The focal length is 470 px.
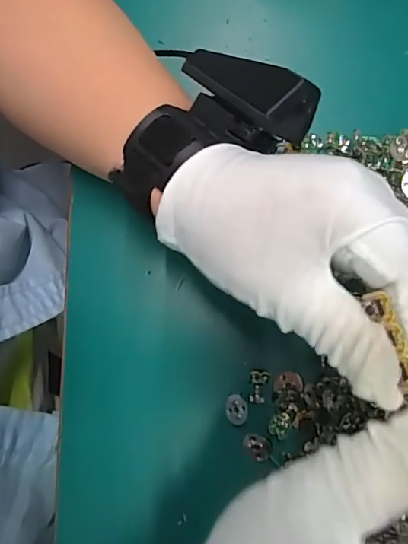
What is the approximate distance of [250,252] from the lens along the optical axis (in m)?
0.170

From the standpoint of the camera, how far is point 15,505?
288 mm

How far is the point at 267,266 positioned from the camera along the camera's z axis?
16.8 cm

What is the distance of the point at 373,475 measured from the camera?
0.142 m

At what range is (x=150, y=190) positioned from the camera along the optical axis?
20.6 cm

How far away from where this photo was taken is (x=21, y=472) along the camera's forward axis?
28.9 cm

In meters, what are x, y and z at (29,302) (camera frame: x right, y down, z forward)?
(-0.106, 0.017, 0.294)

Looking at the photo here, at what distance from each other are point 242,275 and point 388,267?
2.02 inches

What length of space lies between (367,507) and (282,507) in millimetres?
27

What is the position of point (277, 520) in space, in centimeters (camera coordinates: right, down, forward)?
(2.4, 7.7, 15.1)

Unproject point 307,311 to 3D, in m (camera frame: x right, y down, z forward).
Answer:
(0.037, 0.013, 0.165)

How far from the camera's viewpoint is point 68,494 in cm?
28.5

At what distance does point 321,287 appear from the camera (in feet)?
0.540

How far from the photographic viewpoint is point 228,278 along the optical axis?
177 mm

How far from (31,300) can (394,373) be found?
0.224 m

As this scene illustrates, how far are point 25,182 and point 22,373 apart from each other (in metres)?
0.202
